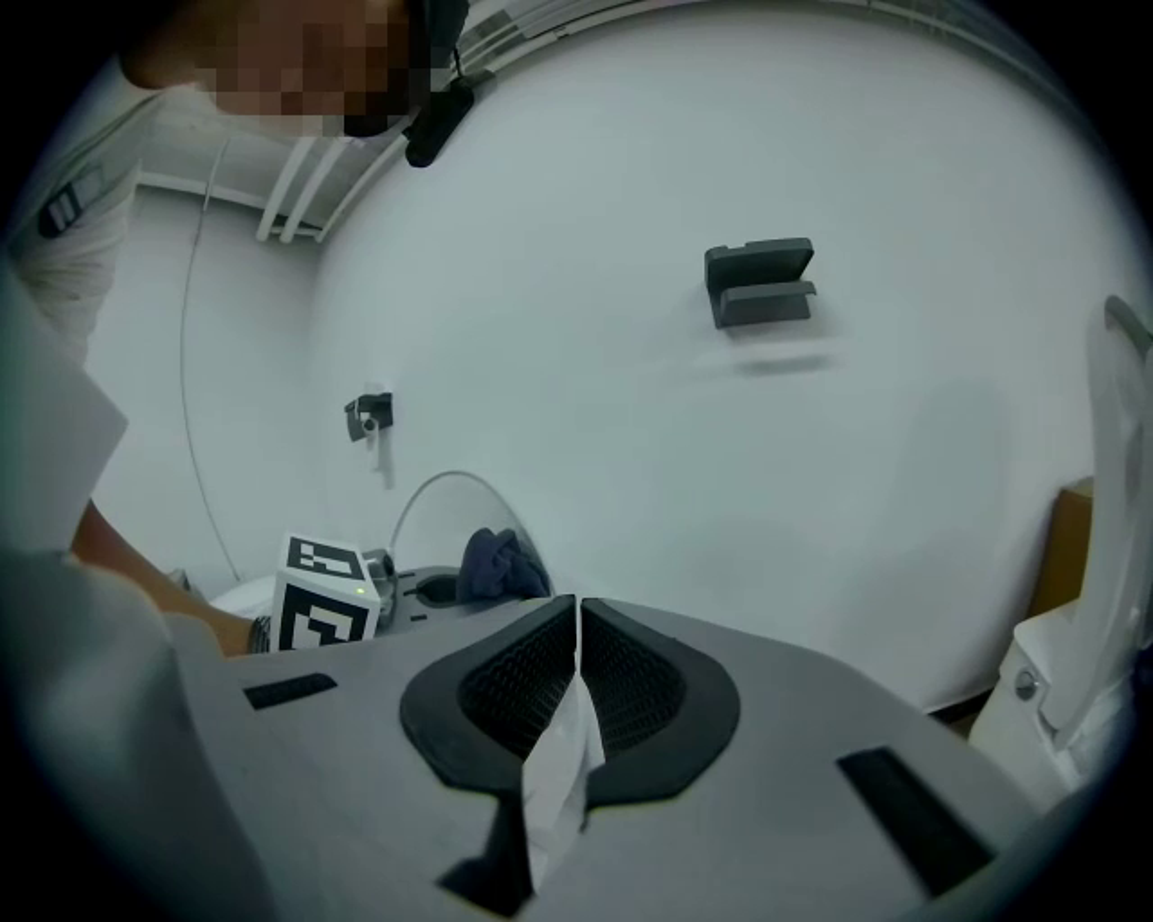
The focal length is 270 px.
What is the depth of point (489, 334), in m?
0.598
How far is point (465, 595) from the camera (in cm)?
20.4
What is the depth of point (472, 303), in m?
0.611
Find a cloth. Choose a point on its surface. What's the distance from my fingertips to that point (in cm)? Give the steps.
Where the fingertips would meet: pixel (564, 592), depth ≈ 10.7 cm
Cloth: pixel (494, 568), depth ≈ 20.7 cm
Ahead = object depth − fingertip depth = 20.7 − 10.7 = 10.0 cm
Right of the fingertips ≈ -6.3 cm
Down from the fingertips ≈ 3.0 cm
Total distance = √(ahead² + right² + down²) = √(10.0² + (-6.3)² + 3.0²) = 12.2 cm
